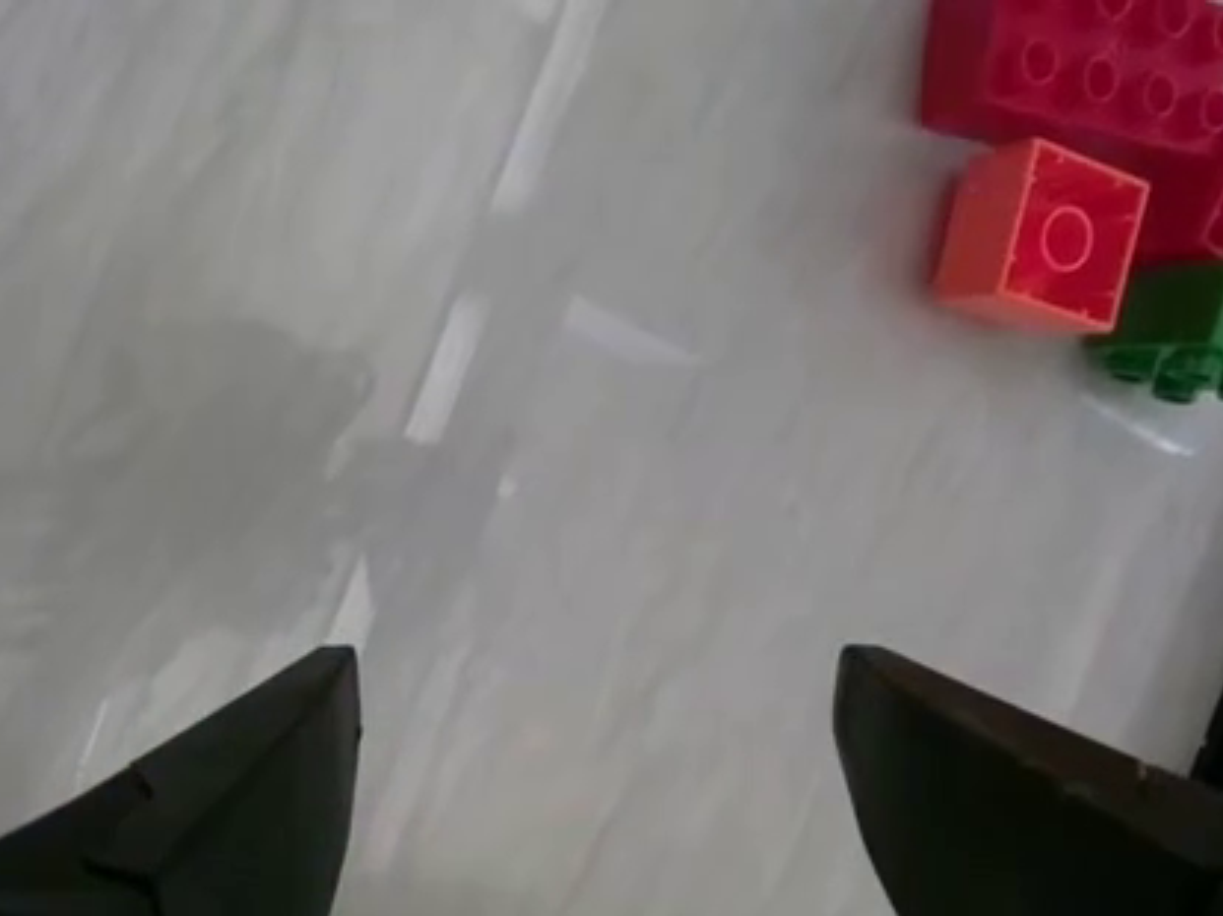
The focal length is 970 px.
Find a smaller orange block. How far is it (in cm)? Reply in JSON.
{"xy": [1050, 208], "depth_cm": 20.2}
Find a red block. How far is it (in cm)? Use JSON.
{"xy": [1097, 75], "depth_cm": 20.0}
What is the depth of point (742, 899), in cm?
22.9
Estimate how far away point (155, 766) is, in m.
0.078
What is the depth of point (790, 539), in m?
0.219
